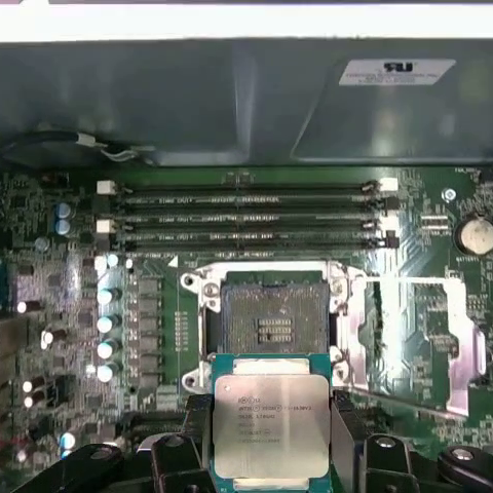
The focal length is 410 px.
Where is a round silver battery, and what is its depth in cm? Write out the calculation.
Position in the image: (476, 234)
Edges: (477, 217), (477, 255)
Span in the image = 255 - 217 = 38 px
Actual span ≈ 2.1 cm
Depth = focal length × actual span / span in the image = 410 × 2.1 / 38 = 22.7 cm
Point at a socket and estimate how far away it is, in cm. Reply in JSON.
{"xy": [269, 318], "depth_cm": 22.4}
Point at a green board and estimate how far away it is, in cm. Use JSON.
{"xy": [43, 205], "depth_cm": 22.6}
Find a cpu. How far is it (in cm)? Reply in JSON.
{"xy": [272, 423], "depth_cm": 14.9}
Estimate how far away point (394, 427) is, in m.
0.225
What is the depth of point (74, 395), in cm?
22.4
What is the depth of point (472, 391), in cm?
22.7
